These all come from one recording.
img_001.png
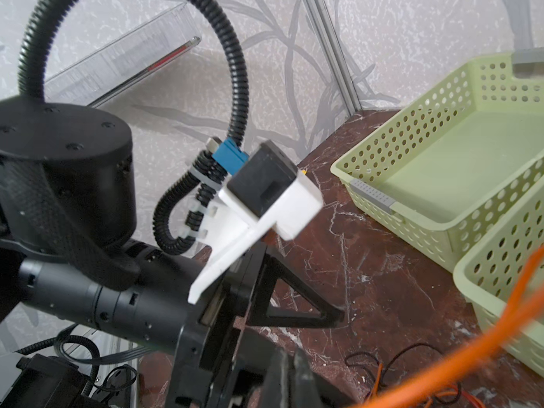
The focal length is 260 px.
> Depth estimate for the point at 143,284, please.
15.8 cm
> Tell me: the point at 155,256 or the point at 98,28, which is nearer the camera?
the point at 155,256
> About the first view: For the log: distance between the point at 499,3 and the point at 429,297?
42.0 cm
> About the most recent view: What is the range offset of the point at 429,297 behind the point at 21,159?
16.1 cm
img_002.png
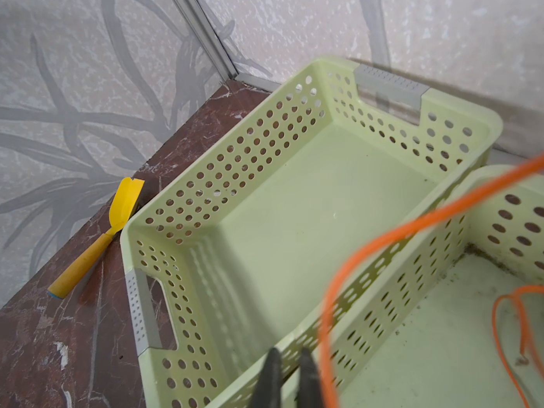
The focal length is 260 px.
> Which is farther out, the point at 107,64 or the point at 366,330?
the point at 107,64
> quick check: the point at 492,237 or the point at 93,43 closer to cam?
the point at 492,237
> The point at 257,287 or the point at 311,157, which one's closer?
the point at 257,287
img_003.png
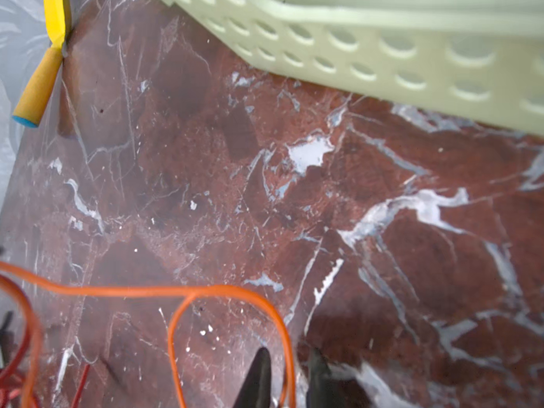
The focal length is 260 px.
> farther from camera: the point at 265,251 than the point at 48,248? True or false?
false
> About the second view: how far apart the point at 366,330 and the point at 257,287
13.5 cm
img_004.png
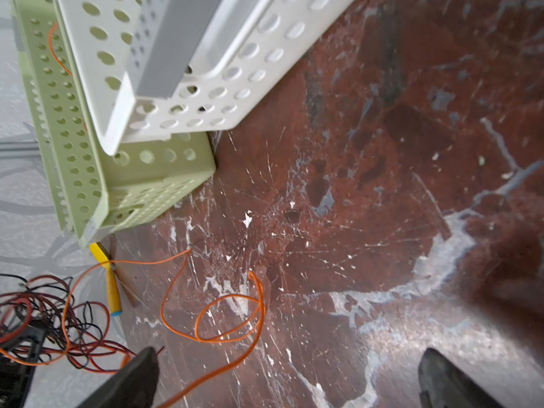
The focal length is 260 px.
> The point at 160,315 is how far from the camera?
42.5 cm
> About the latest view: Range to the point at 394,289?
12.4 cm
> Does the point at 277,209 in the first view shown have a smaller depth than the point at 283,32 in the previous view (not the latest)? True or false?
false
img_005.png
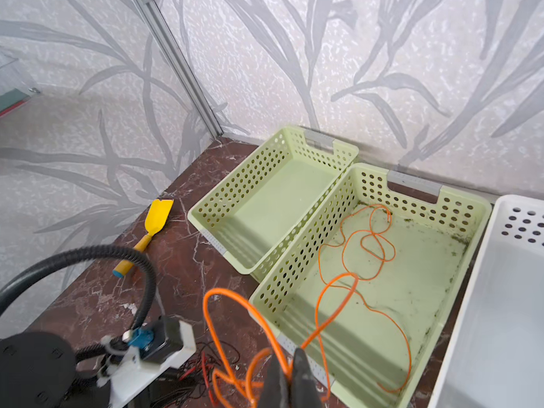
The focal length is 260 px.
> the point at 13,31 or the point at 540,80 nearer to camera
the point at 540,80
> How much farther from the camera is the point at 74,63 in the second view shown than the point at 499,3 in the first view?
9.2 cm
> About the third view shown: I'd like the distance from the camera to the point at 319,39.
7.4 cm
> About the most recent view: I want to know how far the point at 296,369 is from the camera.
7.8 cm
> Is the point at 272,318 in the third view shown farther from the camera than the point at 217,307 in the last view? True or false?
false
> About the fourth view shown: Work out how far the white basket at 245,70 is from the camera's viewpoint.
12.7 cm
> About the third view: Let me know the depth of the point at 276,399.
10.6 cm
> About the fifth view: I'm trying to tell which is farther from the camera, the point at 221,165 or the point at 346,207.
the point at 221,165
